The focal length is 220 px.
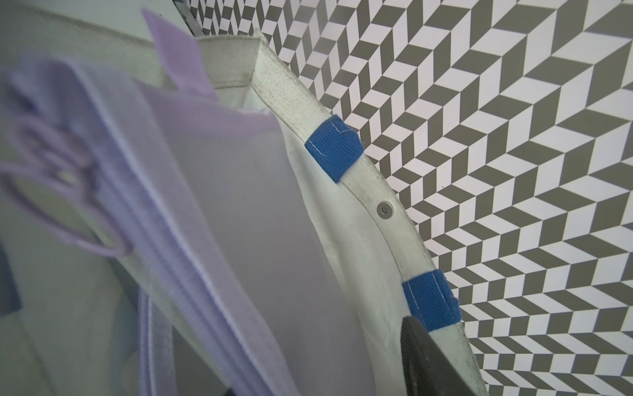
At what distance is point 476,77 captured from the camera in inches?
8.75

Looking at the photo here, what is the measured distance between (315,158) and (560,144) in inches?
8.84

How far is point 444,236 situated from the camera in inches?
11.66

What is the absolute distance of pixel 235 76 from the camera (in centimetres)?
13.6

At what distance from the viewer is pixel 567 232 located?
0.718 ft

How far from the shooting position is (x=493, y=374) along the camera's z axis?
1.050ft

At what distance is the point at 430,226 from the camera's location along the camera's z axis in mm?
302

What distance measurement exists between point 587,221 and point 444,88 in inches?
7.13

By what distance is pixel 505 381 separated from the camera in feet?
1.027

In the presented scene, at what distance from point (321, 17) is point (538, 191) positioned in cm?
32.3

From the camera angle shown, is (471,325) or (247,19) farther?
(247,19)

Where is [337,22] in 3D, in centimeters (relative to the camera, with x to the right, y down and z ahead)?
(0.6, -22.4, 28.7)

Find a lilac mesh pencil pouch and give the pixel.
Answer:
(239, 205)

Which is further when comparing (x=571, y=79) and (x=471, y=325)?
(x=471, y=325)

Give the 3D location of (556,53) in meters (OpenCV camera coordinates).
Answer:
(0.188, -0.121, 0.185)

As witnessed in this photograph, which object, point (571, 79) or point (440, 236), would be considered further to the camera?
point (440, 236)

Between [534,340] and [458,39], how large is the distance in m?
0.340

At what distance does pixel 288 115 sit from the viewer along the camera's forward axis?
0.533 feet
